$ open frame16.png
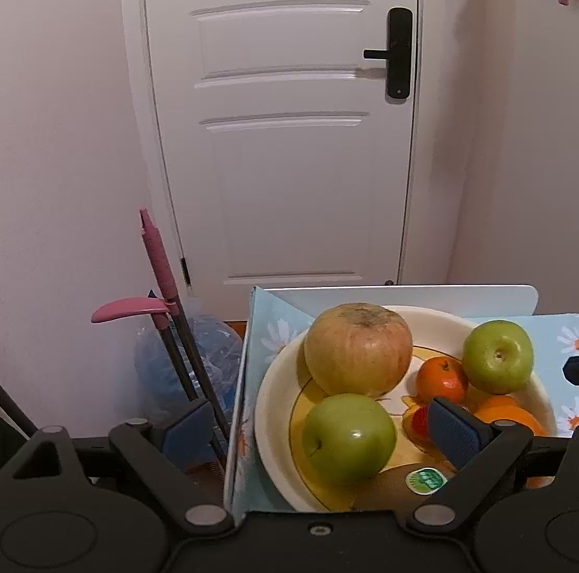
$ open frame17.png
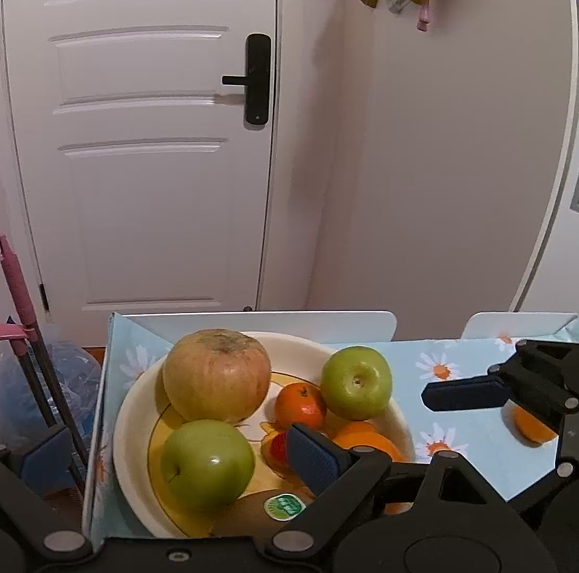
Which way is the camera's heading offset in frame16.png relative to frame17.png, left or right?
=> left
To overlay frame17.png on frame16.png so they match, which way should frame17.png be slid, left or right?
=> right
